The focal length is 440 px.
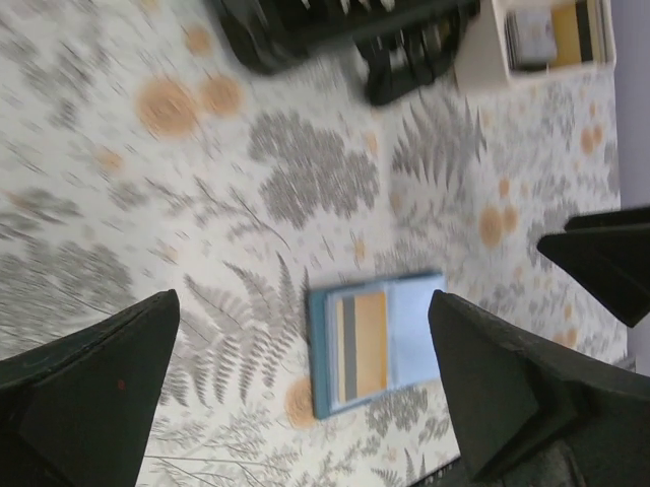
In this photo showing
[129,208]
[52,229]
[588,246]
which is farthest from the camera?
[588,246]

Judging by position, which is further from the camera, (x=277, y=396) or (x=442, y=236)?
(x=442, y=236)

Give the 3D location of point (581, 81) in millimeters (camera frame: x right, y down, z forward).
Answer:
(370, -234, 638)

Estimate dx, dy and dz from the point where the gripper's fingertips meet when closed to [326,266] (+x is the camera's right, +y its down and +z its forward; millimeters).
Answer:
(7, -2, 207)

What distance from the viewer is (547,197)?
0.575m

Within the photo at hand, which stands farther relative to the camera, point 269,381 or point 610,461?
point 269,381

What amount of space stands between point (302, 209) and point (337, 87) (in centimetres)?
11.0

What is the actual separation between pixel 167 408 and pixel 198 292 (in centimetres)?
7.7

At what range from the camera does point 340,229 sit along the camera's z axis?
0.366m

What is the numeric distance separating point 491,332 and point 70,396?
91 mm

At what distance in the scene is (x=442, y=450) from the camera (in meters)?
0.441

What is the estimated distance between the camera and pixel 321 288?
352 millimetres

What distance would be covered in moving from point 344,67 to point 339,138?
0.202 feet

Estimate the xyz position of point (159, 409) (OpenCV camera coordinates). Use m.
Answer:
(-0.106, 0.106, 0.274)

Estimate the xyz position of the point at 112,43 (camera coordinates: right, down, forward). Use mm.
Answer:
(-130, -122, 261)

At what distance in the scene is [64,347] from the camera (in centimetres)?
9.0

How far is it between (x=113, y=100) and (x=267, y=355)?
0.656 ft

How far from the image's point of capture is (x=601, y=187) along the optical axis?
2.208 feet

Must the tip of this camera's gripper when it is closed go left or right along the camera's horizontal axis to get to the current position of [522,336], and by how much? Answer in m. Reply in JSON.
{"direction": "right", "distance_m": 0.052}

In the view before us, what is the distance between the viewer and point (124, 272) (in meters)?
0.263

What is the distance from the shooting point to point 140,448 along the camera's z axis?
114mm

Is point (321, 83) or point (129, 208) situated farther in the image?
point (321, 83)

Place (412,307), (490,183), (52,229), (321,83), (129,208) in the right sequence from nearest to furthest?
(52,229) < (129,208) < (321,83) < (412,307) < (490,183)

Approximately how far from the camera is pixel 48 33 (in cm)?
24.1

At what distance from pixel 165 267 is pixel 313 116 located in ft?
0.548

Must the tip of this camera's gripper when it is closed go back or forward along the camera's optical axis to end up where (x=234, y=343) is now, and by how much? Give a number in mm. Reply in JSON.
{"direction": "forward", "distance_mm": 157}

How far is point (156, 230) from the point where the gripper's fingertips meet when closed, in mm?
164
